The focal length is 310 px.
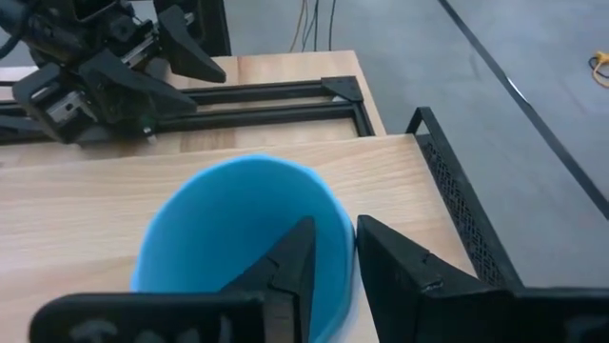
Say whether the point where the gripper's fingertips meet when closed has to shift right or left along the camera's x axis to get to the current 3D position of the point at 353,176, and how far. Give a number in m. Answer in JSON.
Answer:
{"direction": "right", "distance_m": 0.030}

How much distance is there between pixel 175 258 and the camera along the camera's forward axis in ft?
0.427

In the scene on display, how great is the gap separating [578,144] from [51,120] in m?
2.291

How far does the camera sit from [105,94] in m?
0.247

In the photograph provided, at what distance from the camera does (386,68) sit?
80.71 inches

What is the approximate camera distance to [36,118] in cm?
23.0

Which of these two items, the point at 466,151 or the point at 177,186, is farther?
the point at 466,151

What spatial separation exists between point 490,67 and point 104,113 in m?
2.436

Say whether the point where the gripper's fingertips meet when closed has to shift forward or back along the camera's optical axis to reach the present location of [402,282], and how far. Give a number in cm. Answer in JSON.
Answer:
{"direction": "back", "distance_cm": 3.9}

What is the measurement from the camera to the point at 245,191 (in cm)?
14.4

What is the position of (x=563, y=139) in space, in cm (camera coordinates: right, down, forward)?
(147.3, -19.0, 174.2)

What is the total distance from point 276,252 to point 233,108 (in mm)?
456

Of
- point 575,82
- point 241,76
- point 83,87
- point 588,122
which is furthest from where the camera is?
point 575,82

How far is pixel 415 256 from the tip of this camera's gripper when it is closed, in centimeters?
3.9

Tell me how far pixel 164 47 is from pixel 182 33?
0.023m

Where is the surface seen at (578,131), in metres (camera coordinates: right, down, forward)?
(1.589, -0.238, 1.782)

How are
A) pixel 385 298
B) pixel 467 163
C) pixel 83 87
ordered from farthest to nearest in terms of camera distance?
1. pixel 467 163
2. pixel 83 87
3. pixel 385 298

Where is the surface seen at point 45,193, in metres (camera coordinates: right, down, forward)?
(-0.204, 0.016, 0.240)

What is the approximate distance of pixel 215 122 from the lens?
1.573ft

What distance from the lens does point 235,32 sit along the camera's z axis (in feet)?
7.152

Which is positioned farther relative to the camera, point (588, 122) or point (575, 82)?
point (575, 82)

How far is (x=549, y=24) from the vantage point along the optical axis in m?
2.464

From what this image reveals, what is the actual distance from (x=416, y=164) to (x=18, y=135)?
0.534 metres

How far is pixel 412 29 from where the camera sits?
234.5 centimetres

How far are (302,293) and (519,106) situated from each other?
229.6 cm

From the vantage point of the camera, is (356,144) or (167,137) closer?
(356,144)

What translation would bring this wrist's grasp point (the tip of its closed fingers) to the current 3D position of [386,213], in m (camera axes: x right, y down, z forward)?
(0.053, 0.013, 0.133)
